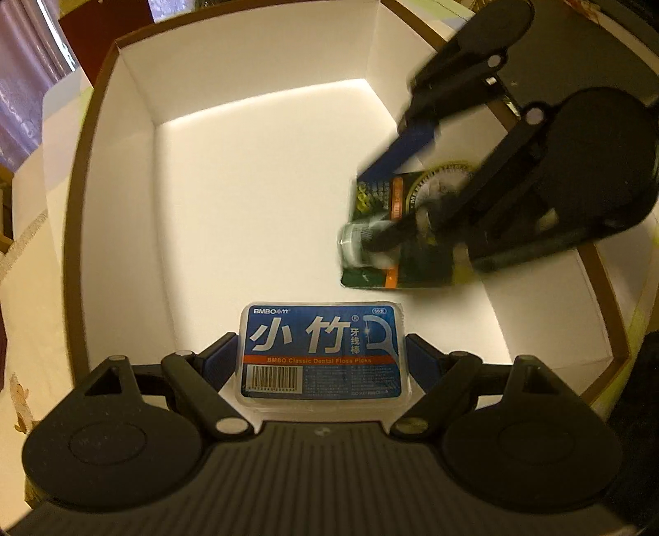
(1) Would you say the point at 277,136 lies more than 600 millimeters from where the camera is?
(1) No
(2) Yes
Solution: (1) No
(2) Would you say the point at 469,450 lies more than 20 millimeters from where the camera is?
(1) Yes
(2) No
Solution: (1) Yes
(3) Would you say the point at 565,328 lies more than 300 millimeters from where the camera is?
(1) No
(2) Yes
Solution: (1) No
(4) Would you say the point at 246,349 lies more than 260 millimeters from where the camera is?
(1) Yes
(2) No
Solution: (2) No
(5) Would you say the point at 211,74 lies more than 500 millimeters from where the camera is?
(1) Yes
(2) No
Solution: (2) No
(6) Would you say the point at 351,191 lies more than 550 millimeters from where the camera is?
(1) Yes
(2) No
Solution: (2) No
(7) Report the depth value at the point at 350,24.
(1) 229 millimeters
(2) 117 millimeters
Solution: (1) 229 millimeters
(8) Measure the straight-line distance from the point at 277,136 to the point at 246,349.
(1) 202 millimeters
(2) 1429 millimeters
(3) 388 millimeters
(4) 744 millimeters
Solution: (1) 202 millimeters
